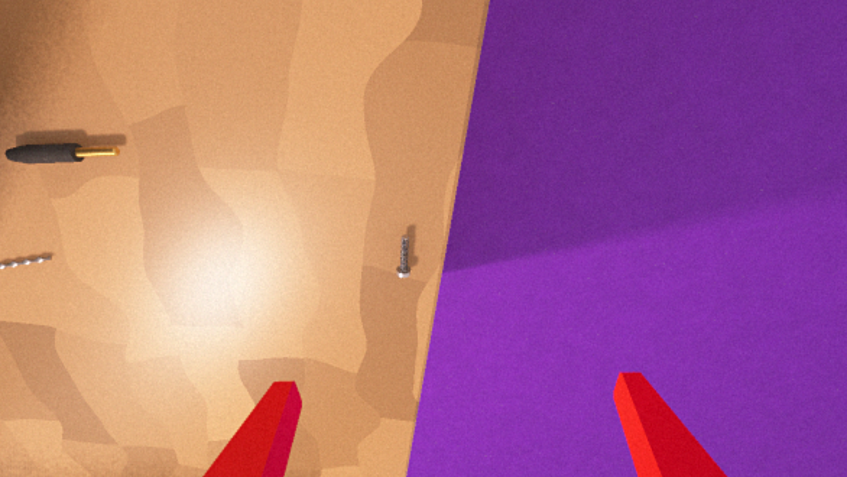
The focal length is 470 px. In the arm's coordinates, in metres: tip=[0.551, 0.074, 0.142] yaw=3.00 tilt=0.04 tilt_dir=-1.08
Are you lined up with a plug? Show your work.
Plug: at (57, 153)
Spot straight below the gripper: (457, 165)
Offset right in the picture ≈ -0.173 m
Offset up in the picture ≈ 0.013 m
Picture right, in the arm's axes = (cos(yaw), sin(yaw)) = (cos(3.00), sin(3.00)) = (-0.990, 0.141)
Picture up, in the arm's axes = (-sin(yaw), cos(yaw)) = (-0.141, -0.990)
Move = offset right * picture right + offset up * picture up = -0.173 * (-0.990, 0.141) + 0.013 * (-0.141, -0.990) = (0.169, -0.037) m
New position = tip + move = (0.551, 0.074) + (0.169, -0.037) = (0.720, 0.037) m
Length of the move = sqrt(0.169^2 + (-0.037)^2) = 0.173 m
Lined up (within 0.02 m)? 0.173 >= 0.02, so no
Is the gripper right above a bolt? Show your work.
Bolt: at (403, 266)
Spot straight below the gripper: (457, 165)
Offset right in the picture ≈ -0.029 m
Offset up in the picture ≈ -0.053 m
Picture right, in the arm's axes = (cos(yaw), sin(yaw)) = (cos(3.00), sin(3.00)) = (-0.990, 0.141)
Picture up, in the arm's axes = (-sin(yaw), cos(yaw)) = (-0.141, -0.990)
Move = offset right * picture right + offset up * picture up = -0.029 * (-0.990, 0.141) + (-0.053) * (-0.141, -0.990) = (0.036, 0.048) m
New position = tip + move = (0.551, 0.074) + (0.036, 0.048) = (0.587, 0.122) m
Length of the move = sqrt(0.036^2 + 0.048^2) = 0.060 m
Lined up (within 0.02 m)? 0.060 >= 0.02, so no
